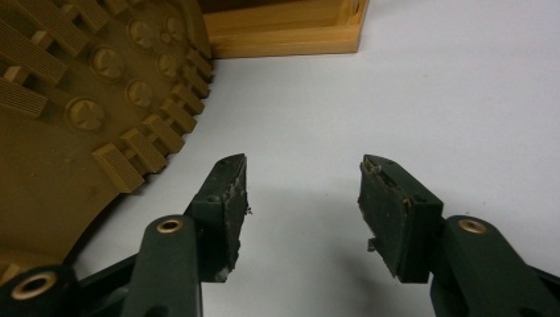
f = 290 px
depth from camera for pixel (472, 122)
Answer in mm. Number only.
147
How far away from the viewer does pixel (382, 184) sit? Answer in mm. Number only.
82
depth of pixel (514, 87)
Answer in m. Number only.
0.153
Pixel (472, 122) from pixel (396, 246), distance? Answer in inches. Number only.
4.3
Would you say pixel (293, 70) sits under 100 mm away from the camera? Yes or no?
No.
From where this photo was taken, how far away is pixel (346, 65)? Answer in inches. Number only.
7.8
